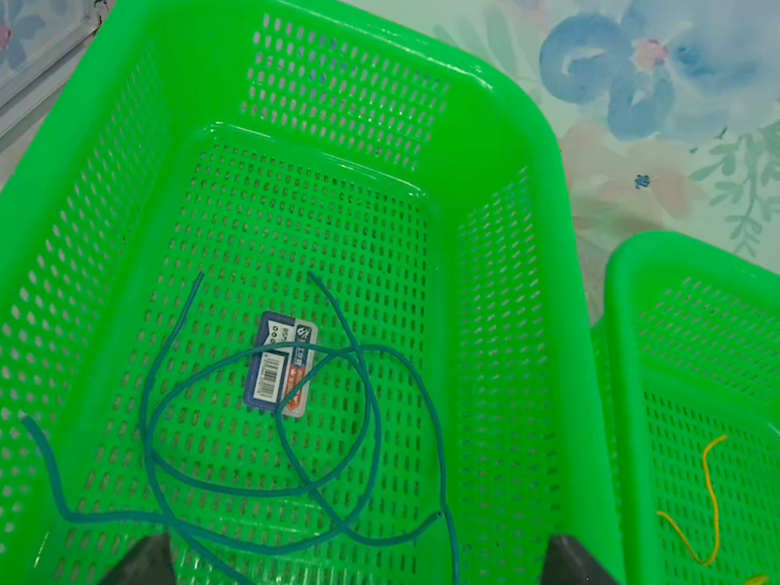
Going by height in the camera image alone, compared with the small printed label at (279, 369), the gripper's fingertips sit lower.
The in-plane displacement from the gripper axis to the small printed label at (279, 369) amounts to 4.6 centimetres to the left and 10.4 centimetres down.
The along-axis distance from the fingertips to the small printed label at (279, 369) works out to 18.0 centimetres.
